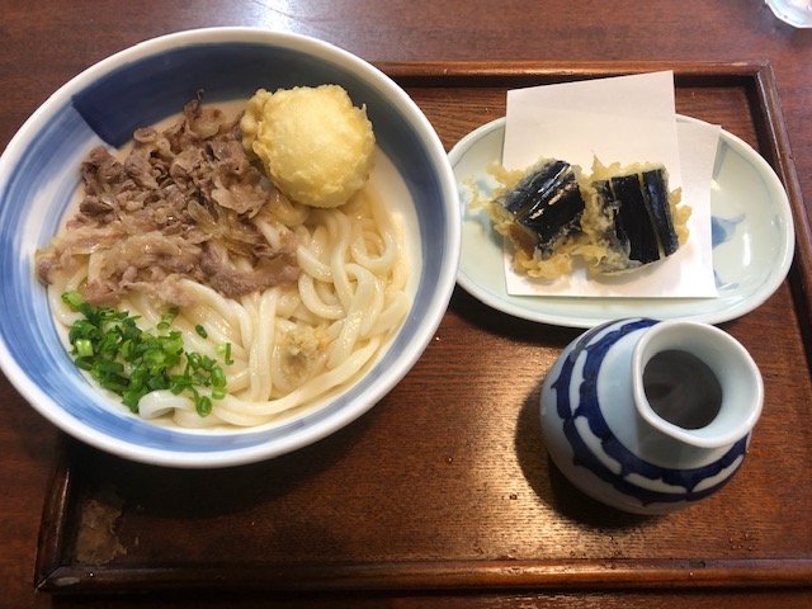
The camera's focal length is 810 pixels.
camera to the plate with pale green rim @ (733, 242) distance pls
a. 447.9 cm
b. 208.9 cm
c. 45.4 cm
d. 97.4 cm
c. 45.4 cm

So how long's the plate with pale green rim @ (733, 242)?
a. 38.0 cm
b. 26.3 cm
c. 18.2 cm
c. 18.2 cm

Judging by the image, how wide do you think the fried egg tempura ball @ (311, 142) is?
a. 6.3 cm
b. 11.5 cm
a. 6.3 cm

What distance is the fried egg tempura ball @ (311, 142) from the camera at?
a. 18.1 cm
b. 36.0 cm
c. 4.6 cm
d. 9.1 cm
b. 36.0 cm

